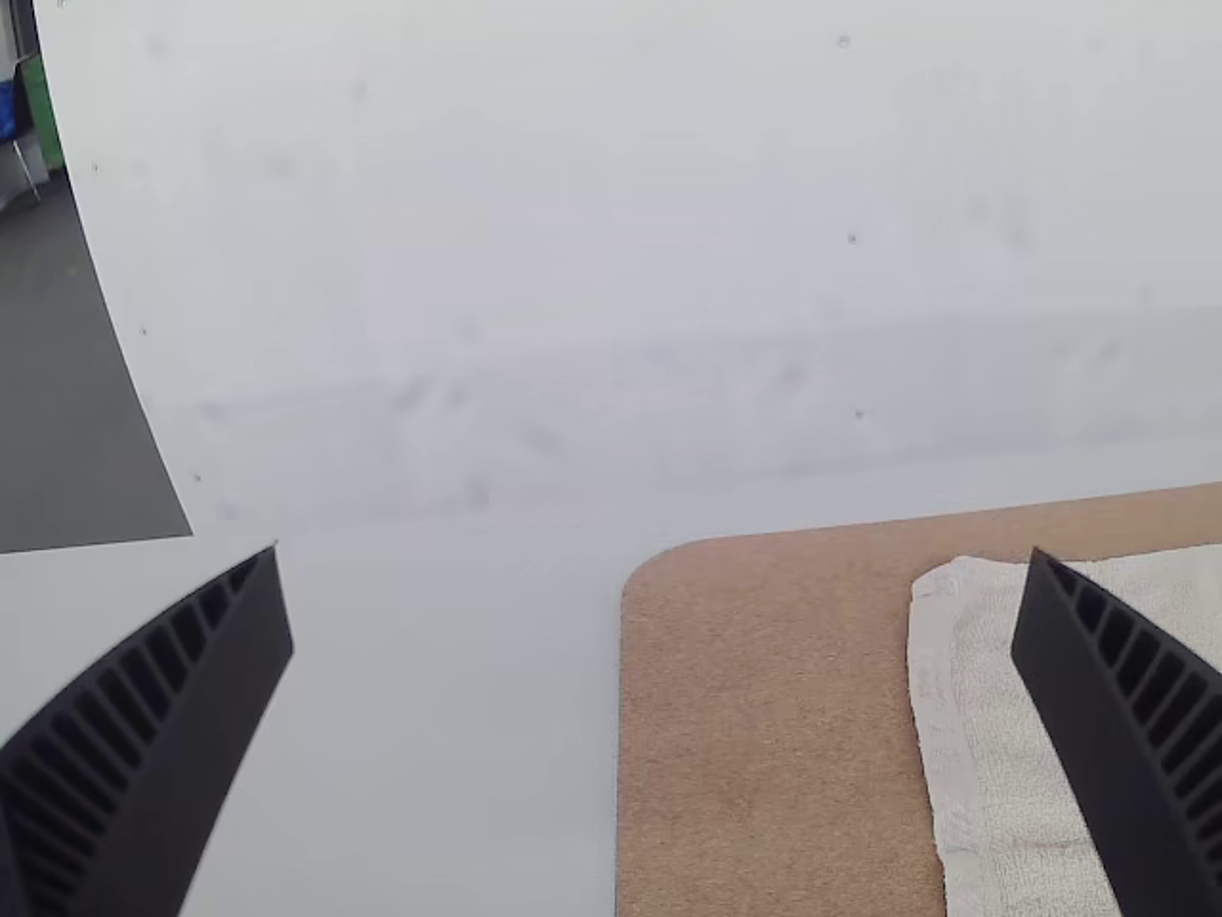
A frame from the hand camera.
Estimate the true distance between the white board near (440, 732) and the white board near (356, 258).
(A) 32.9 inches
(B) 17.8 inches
(B) 17.8 inches
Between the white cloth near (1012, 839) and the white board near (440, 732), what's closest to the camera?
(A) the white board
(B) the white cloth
(B) the white cloth
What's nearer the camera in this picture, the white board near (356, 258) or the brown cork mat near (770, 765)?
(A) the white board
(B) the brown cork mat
(B) the brown cork mat
